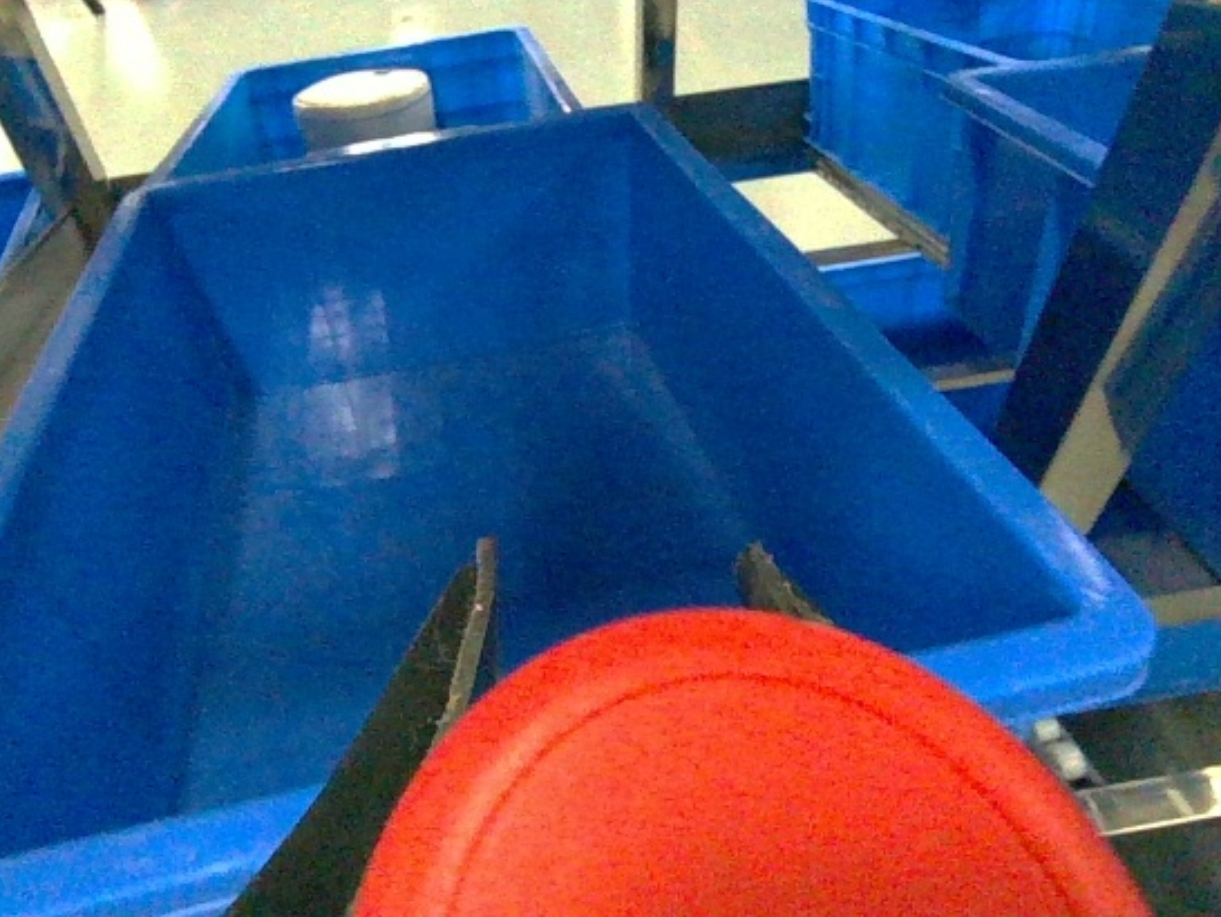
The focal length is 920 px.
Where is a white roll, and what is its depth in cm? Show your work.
Position in the image: (363, 99)
Endpoints: (299, 120), (432, 93)
Span in pixels = sqrt((432 - 299)^2 + (120 - 93)^2) = 136 px
Actual span ≈ 13.5 cm
Depth = focal length * actual span / span in pixels = 920 * 13.5 / 136 = 91.3 cm
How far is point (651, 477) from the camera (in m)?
0.563
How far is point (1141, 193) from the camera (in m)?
0.295
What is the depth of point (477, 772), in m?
0.062
